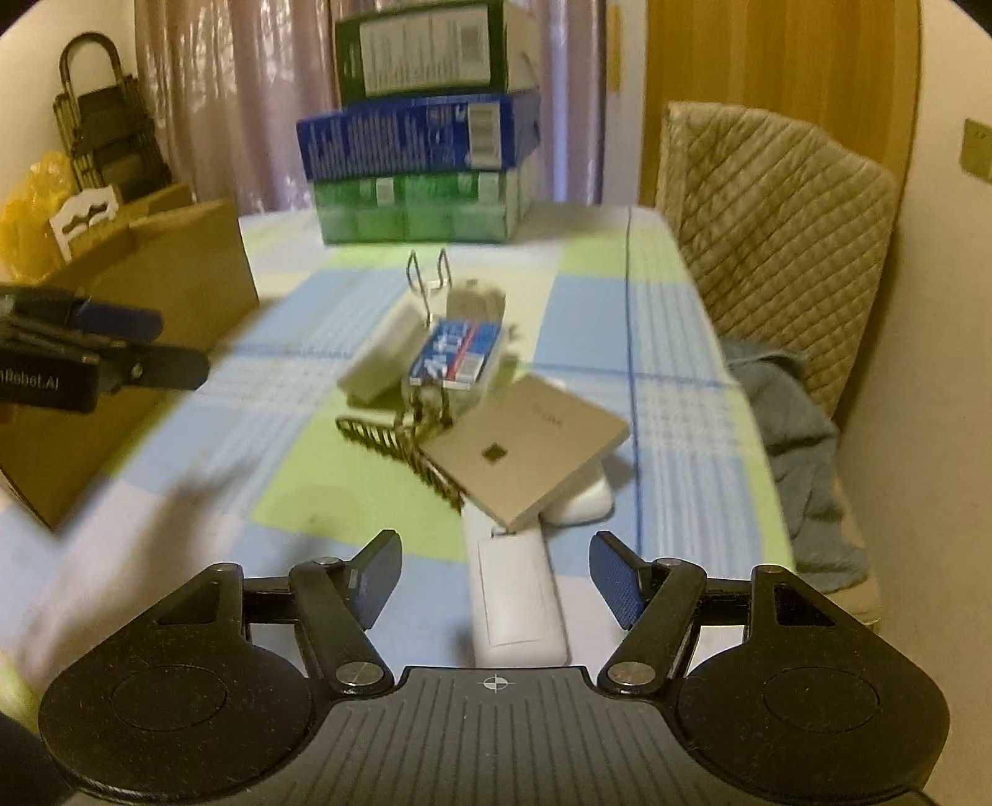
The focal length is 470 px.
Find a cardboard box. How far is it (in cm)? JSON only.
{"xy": [477, 46], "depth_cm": 37.1}
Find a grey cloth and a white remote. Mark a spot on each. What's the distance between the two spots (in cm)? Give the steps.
Grey cloth: pixel (797, 432), depth ≈ 56.4 cm
White remote: pixel (518, 628), depth ≈ 18.3 cm
Offset in the image plane ≈ 43.2 cm
Depth offset = 56.4 - 18.3 = 38.1 cm
Distance = √(offset in the image plane² + depth offset²) = √(43.2² + 38.1²) = 57.6 cm
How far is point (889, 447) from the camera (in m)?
0.602
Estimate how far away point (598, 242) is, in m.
0.544
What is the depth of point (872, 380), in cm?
66.1
